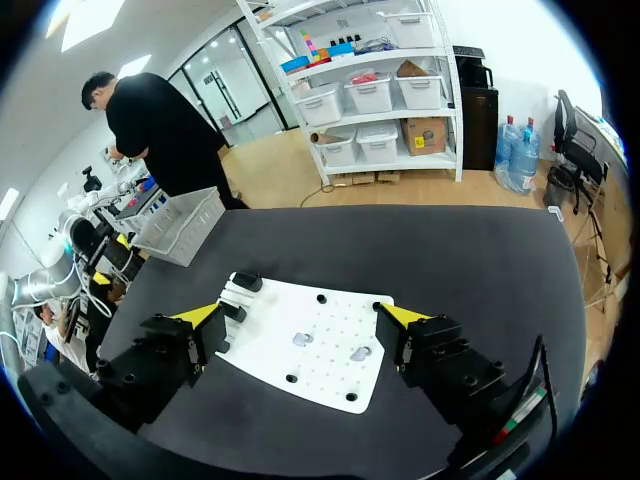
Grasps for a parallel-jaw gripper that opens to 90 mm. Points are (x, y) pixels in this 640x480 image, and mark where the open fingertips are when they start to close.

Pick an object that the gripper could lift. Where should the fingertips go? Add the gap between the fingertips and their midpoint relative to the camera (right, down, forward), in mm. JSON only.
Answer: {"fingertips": [[240, 299], [254, 269]], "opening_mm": 63, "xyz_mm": [-106, 88, 356]}

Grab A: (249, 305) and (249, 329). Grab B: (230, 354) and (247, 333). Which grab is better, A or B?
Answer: A

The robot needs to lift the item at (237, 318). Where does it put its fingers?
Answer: [[244, 334], [245, 303]]

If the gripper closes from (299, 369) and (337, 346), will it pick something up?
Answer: No

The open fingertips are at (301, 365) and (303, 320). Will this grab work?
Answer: Yes

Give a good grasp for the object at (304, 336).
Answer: [[288, 344], [322, 339]]

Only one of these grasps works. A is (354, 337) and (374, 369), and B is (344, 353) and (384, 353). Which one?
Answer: A

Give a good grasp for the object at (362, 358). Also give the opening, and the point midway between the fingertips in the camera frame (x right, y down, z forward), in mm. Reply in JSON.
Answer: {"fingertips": [[354, 347], [370, 361]], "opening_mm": 28, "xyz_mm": [65, 144, 218]}

